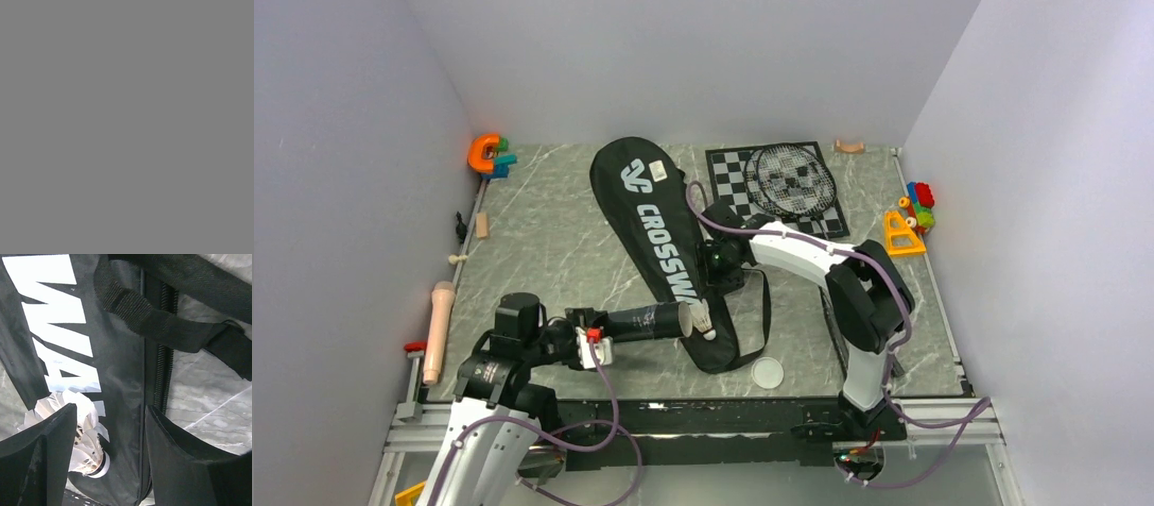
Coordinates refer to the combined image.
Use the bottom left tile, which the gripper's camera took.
Relative to my fingers, the white feather shuttlecock at column 88, row 443 is on my left.
